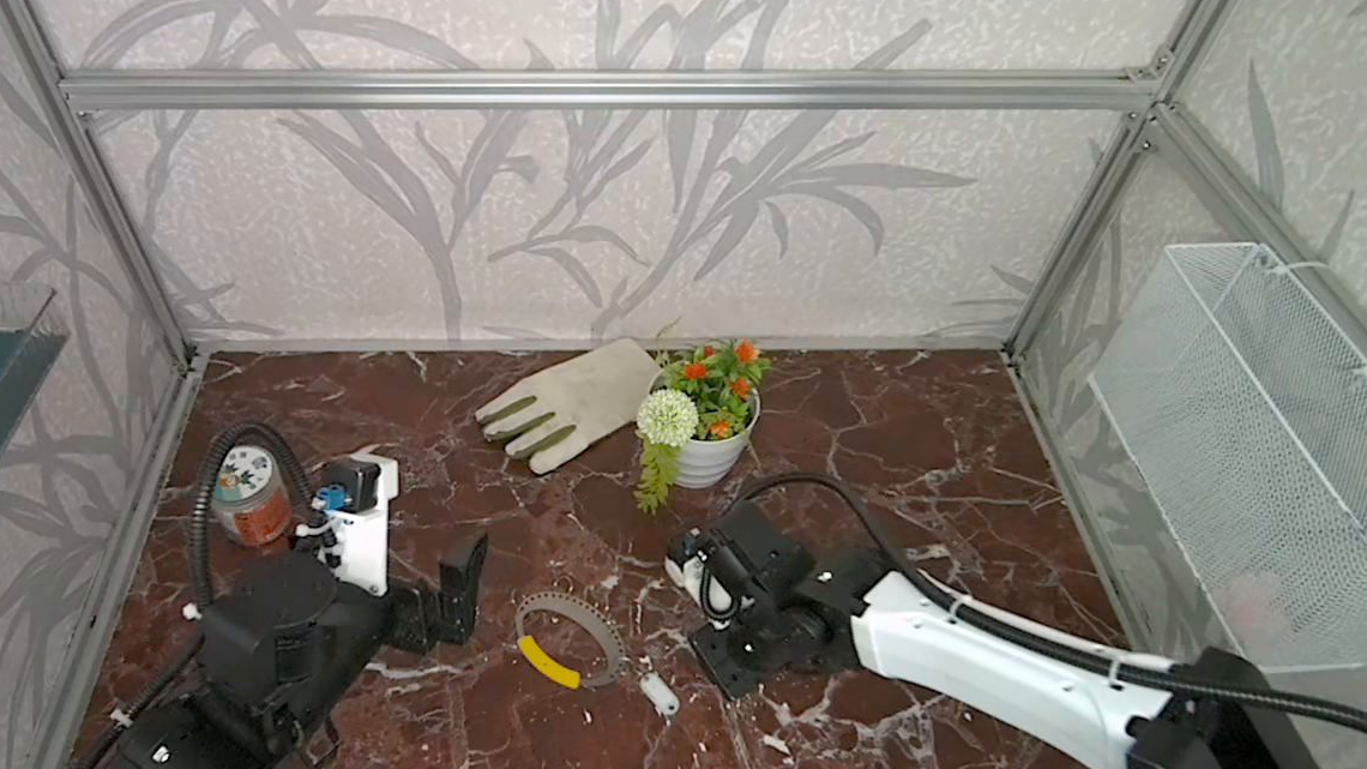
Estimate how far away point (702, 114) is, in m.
1.023
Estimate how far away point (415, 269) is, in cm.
119.1
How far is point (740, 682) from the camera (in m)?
0.767
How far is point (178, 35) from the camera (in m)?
0.940
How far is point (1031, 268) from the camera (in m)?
1.198
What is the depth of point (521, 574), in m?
1.015
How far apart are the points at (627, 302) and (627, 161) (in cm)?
23.0
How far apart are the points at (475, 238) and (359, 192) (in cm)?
15.7
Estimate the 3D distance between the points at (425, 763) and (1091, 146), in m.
1.033
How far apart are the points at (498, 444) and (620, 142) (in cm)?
39.7
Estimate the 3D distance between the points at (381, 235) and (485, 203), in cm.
14.7
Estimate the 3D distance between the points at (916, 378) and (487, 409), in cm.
58.7
